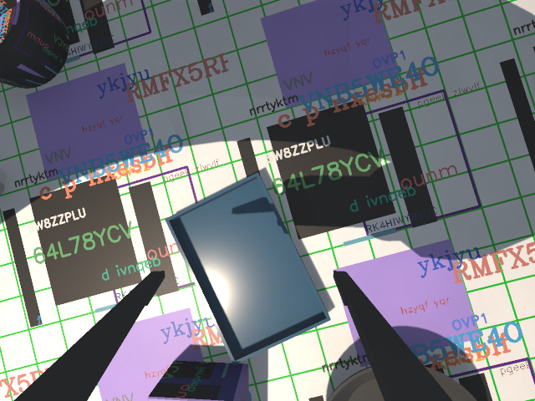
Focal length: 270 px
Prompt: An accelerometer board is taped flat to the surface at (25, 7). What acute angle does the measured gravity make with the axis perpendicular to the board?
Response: 90°

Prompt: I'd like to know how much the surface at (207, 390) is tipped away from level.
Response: 90°

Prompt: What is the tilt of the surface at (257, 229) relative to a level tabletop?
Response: 0°

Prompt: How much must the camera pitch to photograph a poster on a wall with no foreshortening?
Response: 86°

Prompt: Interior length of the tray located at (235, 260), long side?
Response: 5 inches

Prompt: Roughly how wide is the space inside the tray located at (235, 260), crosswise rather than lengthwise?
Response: 3 inches

